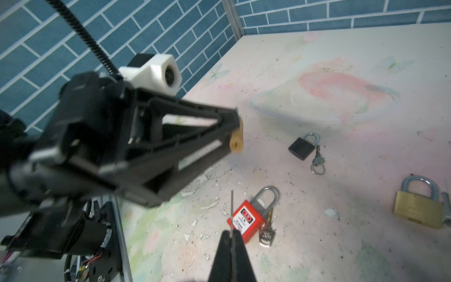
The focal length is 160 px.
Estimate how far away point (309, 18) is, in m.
0.48
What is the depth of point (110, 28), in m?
0.46
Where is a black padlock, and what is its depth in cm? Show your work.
Position in the image: (301, 148)
Opposite edges: (299, 138), (312, 151)
Apparent size = √((312 − 299)² + (151 − 138)²) = 18 px
Actual size ≈ 3.1 cm
Depth = focal length × actual size ÷ apparent size = 160 × 3.1 ÷ 18 = 27.6 cm
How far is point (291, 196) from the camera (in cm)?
24.8
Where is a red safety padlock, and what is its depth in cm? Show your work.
Position in the image: (248, 219)
Opposite edges: (244, 202), (264, 220)
Apparent size = √((264 − 244)² + (220 − 202)²) = 27 px
Actual size ≈ 3.9 cm
Depth = focal length × actual size ÷ apparent size = 160 × 3.9 ÷ 27 = 23.1 cm
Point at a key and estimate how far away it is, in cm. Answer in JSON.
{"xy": [266, 232], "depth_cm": 23.4}
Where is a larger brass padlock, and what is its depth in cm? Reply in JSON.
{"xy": [407, 201], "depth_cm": 18.2}
